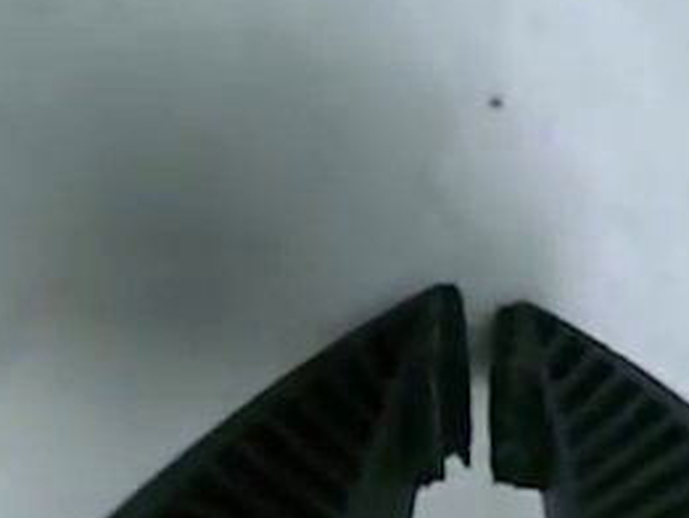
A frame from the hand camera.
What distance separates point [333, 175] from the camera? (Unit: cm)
12

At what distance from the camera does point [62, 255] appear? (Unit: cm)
13

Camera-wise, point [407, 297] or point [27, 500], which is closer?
point [407, 297]

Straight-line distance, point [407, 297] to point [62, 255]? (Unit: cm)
4

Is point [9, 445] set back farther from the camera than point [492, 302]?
yes

